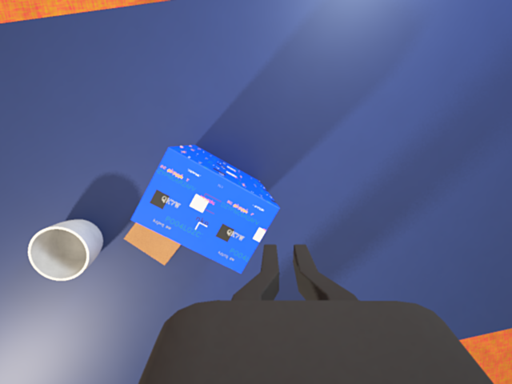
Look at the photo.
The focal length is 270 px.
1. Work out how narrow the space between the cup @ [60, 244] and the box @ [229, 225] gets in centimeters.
14.2 centimetres.
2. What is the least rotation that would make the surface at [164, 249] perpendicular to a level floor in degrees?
90 degrees.
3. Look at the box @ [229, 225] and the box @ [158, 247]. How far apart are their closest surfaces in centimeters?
7.2 centimetres.
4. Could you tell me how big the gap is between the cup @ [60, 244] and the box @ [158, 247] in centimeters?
3.6 centimetres.
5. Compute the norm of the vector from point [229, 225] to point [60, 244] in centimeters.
36.4 centimetres.
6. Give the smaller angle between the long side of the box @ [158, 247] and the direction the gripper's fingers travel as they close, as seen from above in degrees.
39 degrees.
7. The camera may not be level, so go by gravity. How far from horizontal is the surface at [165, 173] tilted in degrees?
0 degrees.
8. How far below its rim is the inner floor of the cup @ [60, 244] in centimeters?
5.6 centimetres.
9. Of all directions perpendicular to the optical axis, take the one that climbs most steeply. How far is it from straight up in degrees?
78 degrees.
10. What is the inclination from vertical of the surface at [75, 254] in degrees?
90 degrees.
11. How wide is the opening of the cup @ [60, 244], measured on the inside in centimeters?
8.1 centimetres.
